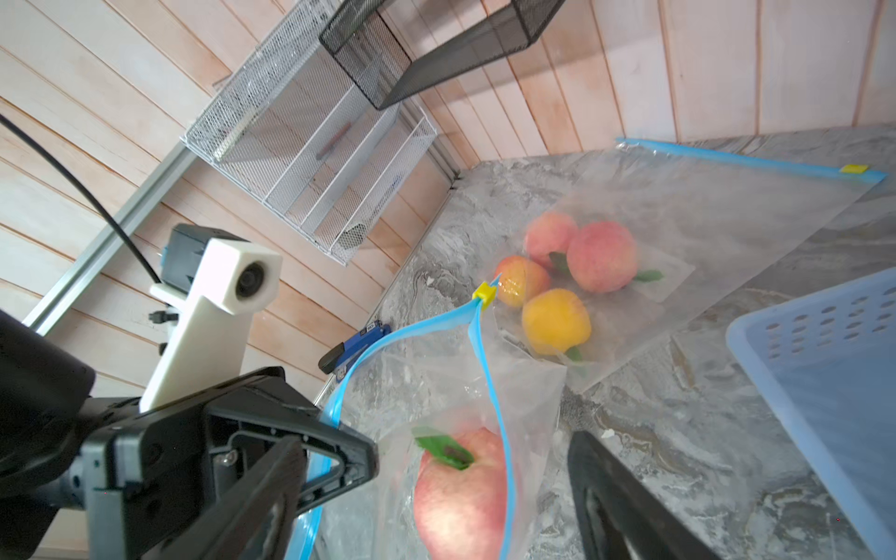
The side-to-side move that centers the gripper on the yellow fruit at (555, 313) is 136 mm to the right.
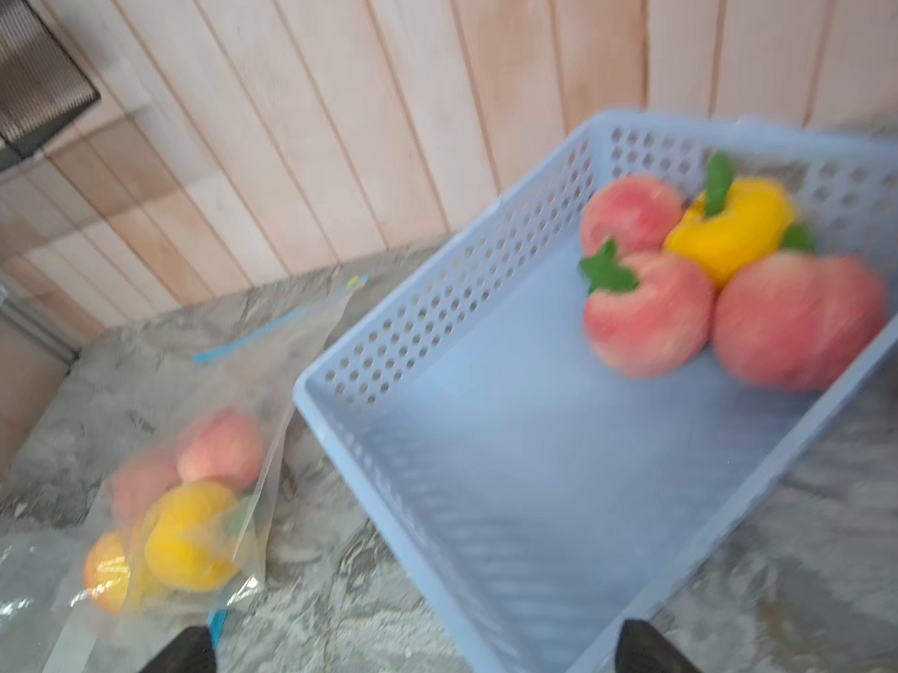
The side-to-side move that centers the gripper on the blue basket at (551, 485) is 93 mm to the right.
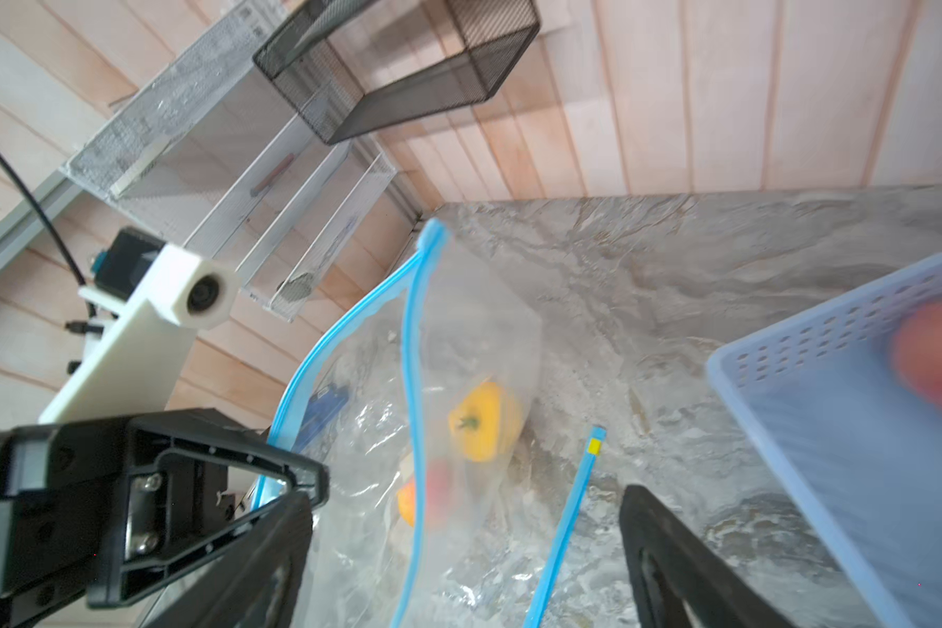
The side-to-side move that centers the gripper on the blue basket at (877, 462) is 300 mm to the right.
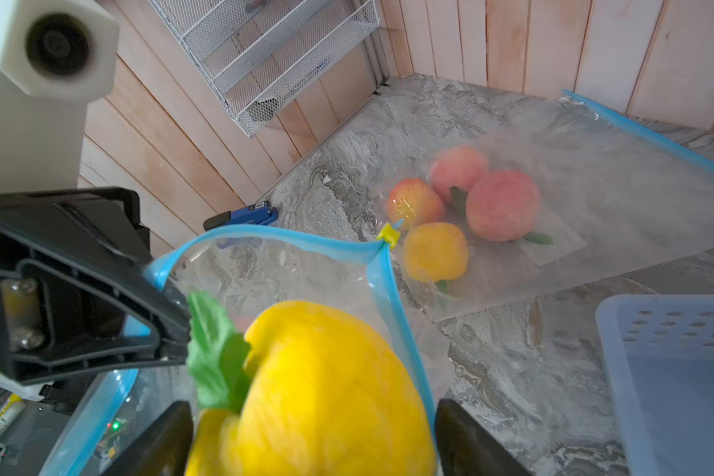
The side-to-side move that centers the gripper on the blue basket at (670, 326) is 264 mm to the right.
